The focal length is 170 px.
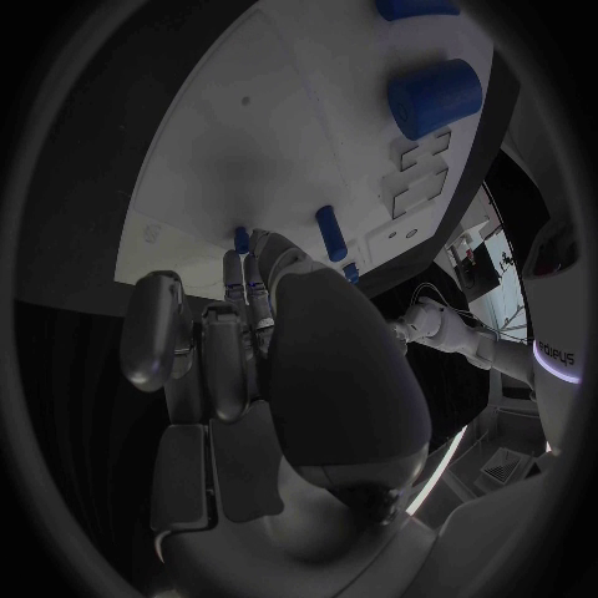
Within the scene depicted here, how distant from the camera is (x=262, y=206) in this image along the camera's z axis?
10.9cm

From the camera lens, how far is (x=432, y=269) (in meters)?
1.093

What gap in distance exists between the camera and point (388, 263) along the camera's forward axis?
0.359m

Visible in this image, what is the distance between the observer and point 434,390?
935 millimetres

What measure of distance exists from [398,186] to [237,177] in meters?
0.134

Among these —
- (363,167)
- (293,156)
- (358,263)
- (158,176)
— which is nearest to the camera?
(158,176)

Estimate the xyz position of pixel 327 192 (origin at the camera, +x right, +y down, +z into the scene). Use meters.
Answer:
(0.024, -0.064, 0.116)

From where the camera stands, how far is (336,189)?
0.382 feet

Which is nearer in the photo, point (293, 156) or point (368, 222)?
point (293, 156)

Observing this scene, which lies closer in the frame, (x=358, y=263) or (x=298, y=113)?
(x=298, y=113)

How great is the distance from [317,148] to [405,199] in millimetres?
108

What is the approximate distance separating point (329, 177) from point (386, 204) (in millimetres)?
86

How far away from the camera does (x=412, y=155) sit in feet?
0.312

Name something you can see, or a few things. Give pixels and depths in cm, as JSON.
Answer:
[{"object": "short blue peg", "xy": [242, 238], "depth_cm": 11.6}]

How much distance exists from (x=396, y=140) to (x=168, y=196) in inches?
6.34

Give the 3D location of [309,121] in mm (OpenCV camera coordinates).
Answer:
(8, -74, 69)

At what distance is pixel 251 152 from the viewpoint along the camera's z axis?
0.075 metres

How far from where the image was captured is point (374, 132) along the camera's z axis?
0.088 metres
